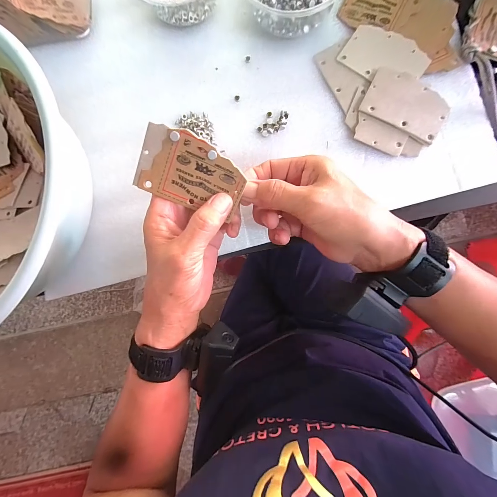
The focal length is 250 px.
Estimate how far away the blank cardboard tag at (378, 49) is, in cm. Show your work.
Endpoints: (348, 39), (422, 75)
True size: about 8.8 cm
Size in the image = sqrt((422 - 348)^2 + (75 - 39)^2) = 82 px
Distance from the camera = focal length * true size / size in the image = 250 * 8.8 / 82 = 26.8 cm
